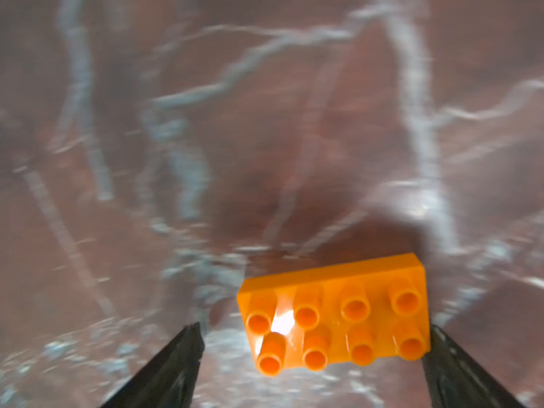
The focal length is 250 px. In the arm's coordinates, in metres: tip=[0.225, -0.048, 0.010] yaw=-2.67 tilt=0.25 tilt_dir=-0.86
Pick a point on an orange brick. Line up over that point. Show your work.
Orange brick: pixel (345, 313)
Spot straight below the gripper: (309, 337)
Error right in the picture: about 0.011 m
Error up in the picture: about 0.019 m
Picture right, in the arm's axes = (cos(yaw), sin(yaw)) = (cos(-2.67), sin(-2.67)) = (-0.891, -0.454)
Picture up, in the arm's axes = (-sin(yaw), cos(yaw)) = (0.454, -0.891)
Move = error right * picture right + error up * picture up = 0.011 * (-0.891, -0.454) + 0.019 * (0.454, -0.891) = (-0.001, -0.022) m
Goal = tip + move = (0.225, -0.048) + (-0.001, -0.022) = (0.224, -0.070) m
Distance to move = sqrt((-0.001)^2 + (-0.022)^2) = 0.022 m
Lined up to begin with (within 0.02 m)? 0.022 >= 0.02, so no
